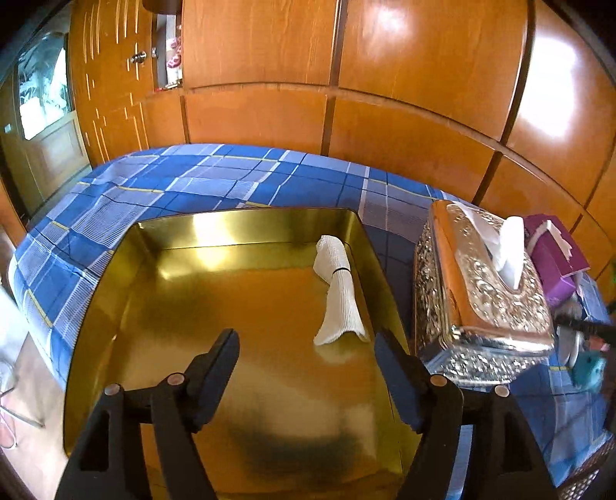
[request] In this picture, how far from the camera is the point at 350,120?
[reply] about 41 cm
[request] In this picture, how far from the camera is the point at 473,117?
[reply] about 31 cm
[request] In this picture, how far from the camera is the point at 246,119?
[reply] about 46 cm
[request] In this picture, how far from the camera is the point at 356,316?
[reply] about 18 cm
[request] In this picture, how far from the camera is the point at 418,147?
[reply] about 41 cm
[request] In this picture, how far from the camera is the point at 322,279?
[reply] about 25 cm
